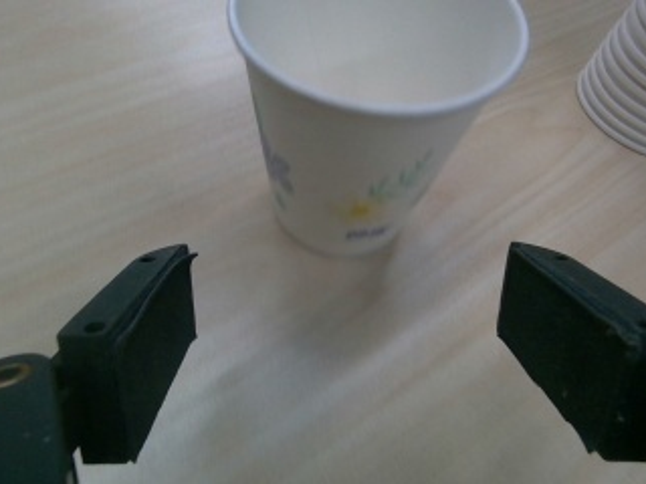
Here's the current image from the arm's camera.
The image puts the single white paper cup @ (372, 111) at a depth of 9.2 cm.
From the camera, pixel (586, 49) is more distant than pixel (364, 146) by 14.0 cm.
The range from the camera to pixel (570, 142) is 20.3 cm.
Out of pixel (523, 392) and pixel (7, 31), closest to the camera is pixel (523, 392).
